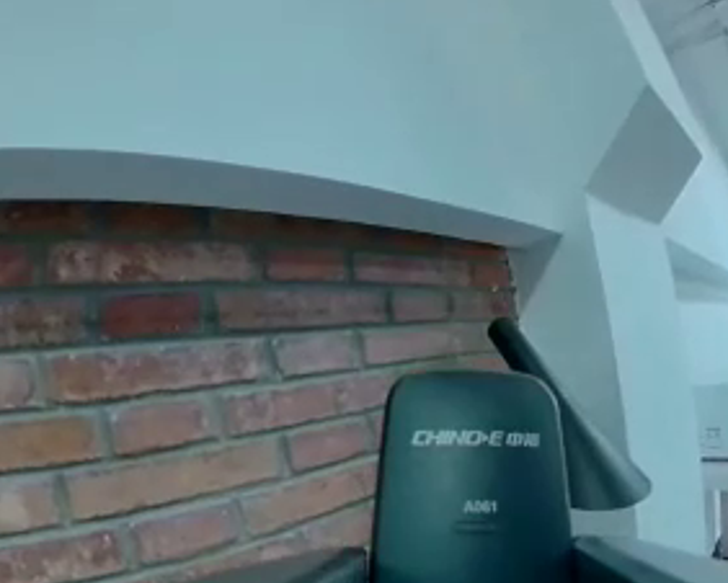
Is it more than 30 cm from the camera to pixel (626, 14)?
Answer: yes
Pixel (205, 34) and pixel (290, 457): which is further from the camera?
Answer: pixel (290, 457)
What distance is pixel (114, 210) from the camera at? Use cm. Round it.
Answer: 42 cm
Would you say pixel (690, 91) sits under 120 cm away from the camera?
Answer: no
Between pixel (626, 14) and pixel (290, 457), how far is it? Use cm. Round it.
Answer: 94 cm
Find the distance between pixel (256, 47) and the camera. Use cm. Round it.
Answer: 39 cm
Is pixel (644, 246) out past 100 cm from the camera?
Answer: no
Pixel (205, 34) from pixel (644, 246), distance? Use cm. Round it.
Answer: 84 cm
